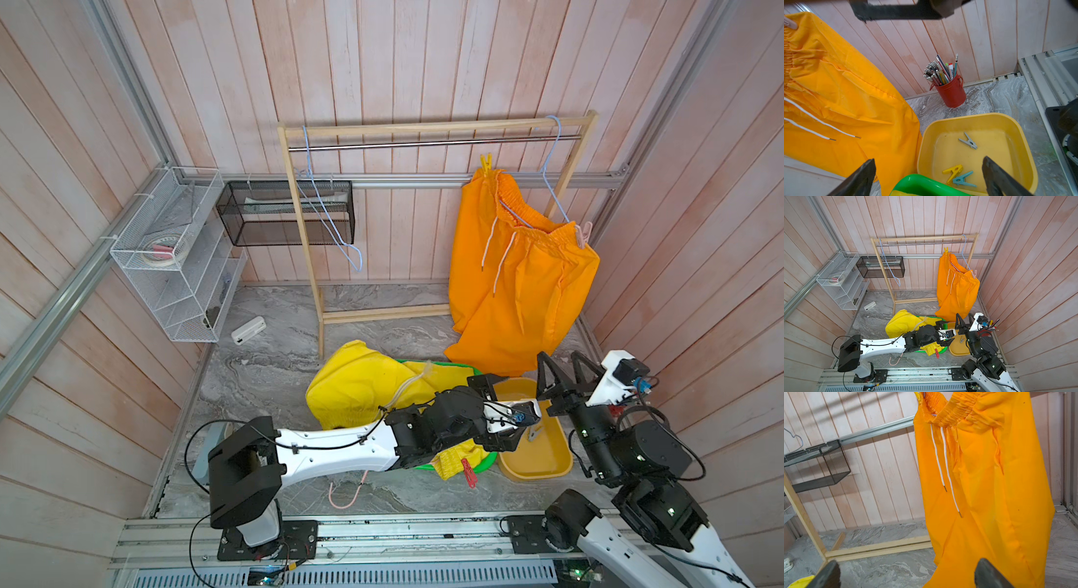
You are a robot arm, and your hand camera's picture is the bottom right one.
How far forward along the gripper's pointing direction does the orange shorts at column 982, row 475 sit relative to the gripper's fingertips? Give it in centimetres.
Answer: 23.3 centimetres from the fingertips.
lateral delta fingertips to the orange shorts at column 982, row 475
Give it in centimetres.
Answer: 13.5 centimetres to the right, more or less.
